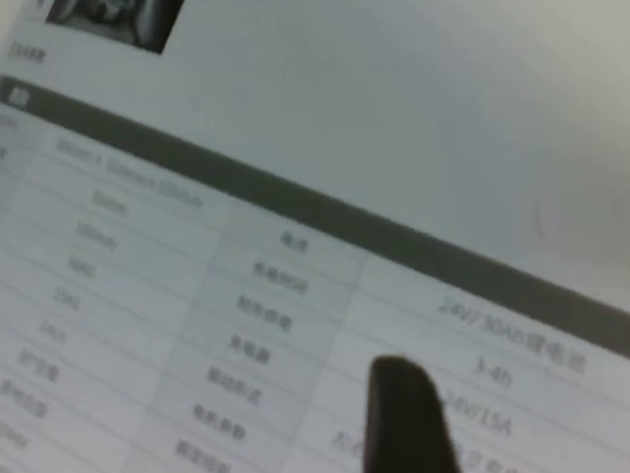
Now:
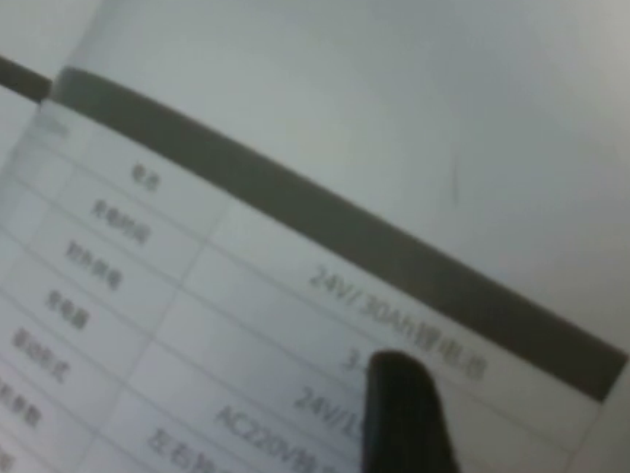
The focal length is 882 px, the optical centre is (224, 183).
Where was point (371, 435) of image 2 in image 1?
on the gripper
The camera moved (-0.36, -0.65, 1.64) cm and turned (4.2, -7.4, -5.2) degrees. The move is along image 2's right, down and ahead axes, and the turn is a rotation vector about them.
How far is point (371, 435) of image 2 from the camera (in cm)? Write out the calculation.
In image 1: it moves with the camera, so can't triangulate
Depth by eye ≈ 9.5 cm
